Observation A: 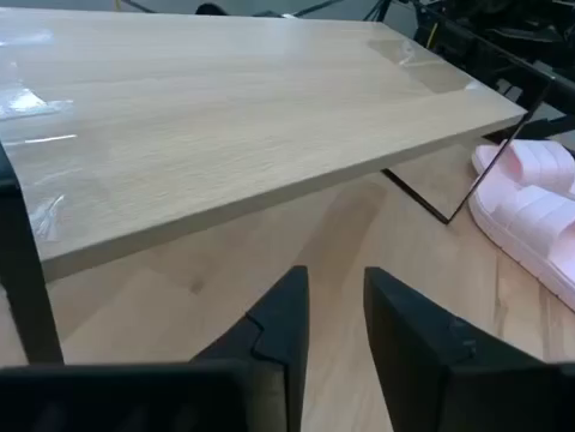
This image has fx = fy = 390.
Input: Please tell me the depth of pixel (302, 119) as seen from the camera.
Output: 23 centimeters.
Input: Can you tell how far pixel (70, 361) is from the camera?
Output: The depth is 24 centimeters.
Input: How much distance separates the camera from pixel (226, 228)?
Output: Estimated at 36 centimeters.
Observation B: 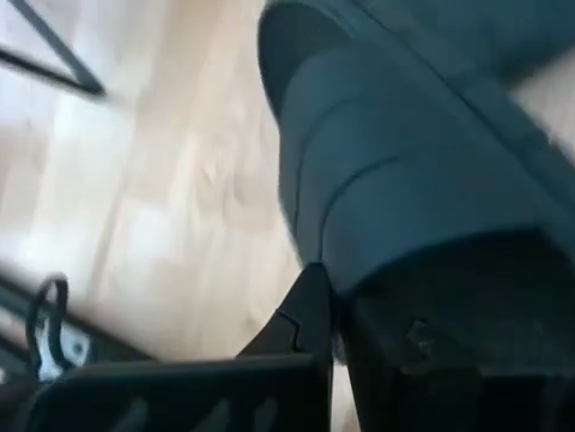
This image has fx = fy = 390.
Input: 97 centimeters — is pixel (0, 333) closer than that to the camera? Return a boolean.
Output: true
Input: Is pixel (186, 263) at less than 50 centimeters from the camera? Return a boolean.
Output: true
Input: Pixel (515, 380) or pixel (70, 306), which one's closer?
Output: Pixel (515, 380) is nearer the lens.
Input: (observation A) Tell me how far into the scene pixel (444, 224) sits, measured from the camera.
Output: Estimated at 44 centimeters.
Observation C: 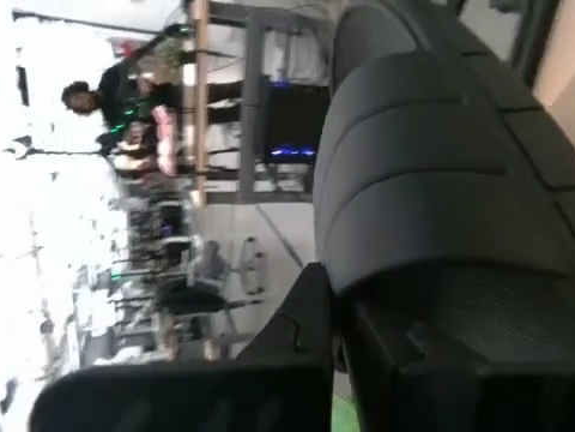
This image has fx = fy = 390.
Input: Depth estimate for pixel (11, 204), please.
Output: It's 328 centimeters away.
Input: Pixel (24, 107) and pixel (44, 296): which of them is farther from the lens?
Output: That would be pixel (44, 296).
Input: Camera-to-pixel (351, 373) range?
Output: About 9 centimeters from the camera.
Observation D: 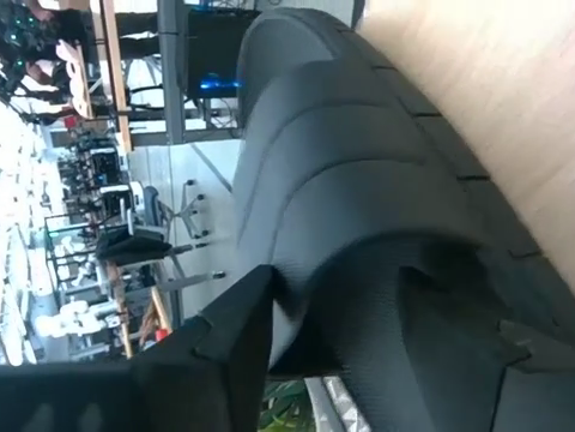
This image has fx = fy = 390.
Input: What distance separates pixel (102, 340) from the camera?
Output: Roughly 353 centimeters from the viewpoint.
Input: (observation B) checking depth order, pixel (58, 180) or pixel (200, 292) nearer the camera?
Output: It's pixel (200, 292).
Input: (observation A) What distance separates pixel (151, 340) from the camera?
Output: That's 27 centimeters.
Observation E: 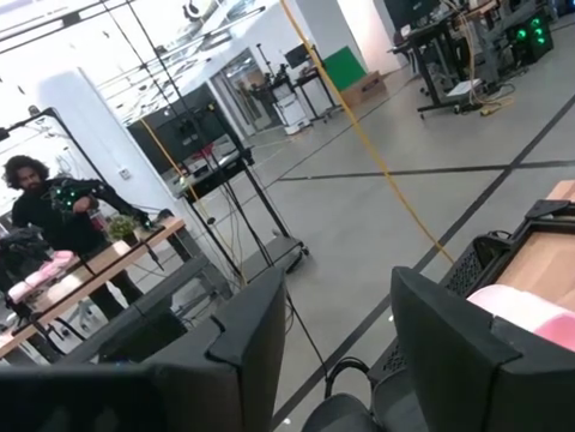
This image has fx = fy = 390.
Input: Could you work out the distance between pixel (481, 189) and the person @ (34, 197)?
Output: I get 297 centimeters.
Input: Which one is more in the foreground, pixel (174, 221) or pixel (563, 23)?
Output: pixel (174, 221)
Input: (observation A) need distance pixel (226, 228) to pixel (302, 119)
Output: ~16 centimeters
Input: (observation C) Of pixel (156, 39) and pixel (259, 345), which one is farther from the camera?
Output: It would be pixel (156, 39).
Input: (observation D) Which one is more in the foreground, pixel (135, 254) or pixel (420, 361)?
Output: Going with pixel (420, 361).
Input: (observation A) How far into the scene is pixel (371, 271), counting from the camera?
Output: Pixel (371, 271) sits about 10 centimeters away.
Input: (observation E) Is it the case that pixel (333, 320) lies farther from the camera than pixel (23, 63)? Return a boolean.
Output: false
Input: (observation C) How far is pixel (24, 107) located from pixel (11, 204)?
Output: Roughly 87 centimeters in a straight line.
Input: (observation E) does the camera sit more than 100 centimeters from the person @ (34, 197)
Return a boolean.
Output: true
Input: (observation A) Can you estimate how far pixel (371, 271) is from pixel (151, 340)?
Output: Best guess: 21 centimeters.
